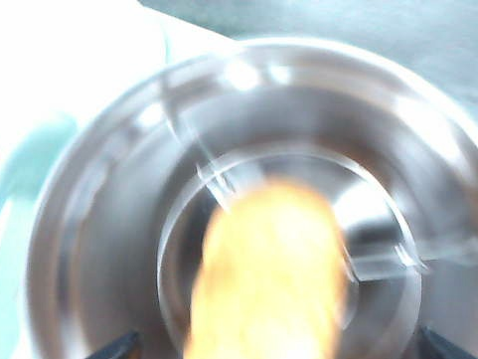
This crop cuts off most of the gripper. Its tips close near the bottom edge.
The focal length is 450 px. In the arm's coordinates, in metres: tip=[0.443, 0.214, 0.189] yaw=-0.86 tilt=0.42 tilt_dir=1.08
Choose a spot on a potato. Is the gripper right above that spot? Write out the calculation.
Potato: pixel (265, 319)
Where the gripper would land: (293, 329)
Error right in the picture ≈ -0.009 m
Error up in the picture ≈ 0.003 m
Picture right, in the arm's axes = (cos(yaw), sin(yaw)) = (cos(-0.86), sin(-0.86)) = (0.652, -0.758)
Picture up, in the arm's axes = (-sin(yaw), cos(yaw)) = (0.758, 0.652)
Move = error right · picture right + error up · picture up = -0.009 · (0.652, -0.758) + 0.003 · (0.758, 0.652) = (-0.004, 0.009) m
Goal = tip + move = (0.443, 0.214) + (-0.004, 0.009) = (0.439, 0.223) m
Length of the move = √((-0.004)² + 0.009²) = 0.010 m
Lined up (within 0.02 m)? 0.010 < 0.02, so yes
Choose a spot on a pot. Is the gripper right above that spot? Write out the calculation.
Pot: pixel (102, 250)
Where the gripper would land: (293, 329)
Error right in the picture ≈ -0.072 m
Error up in the picture ≈ 0.025 m
Picture right, in the arm's axes = (cos(yaw), sin(yaw)) = (cos(-0.86), sin(-0.86)) = (0.652, -0.758)
Picture up, in the arm's axes = (-sin(yaw), cos(yaw)) = (0.758, 0.652)
Move = error right · picture right + error up · picture up = -0.072 · (0.652, -0.758) + 0.025 · (0.758, 0.652) = (-0.028, 0.071) m
Goal = tip + move = (0.443, 0.214) + (-0.028, 0.071) = (0.415, 0.285) m
Length of the move = √((-0.028)² + 0.071²) = 0.076 m
Lined up (within 0.02 m)? 0.076 ≥ 0.02, so no
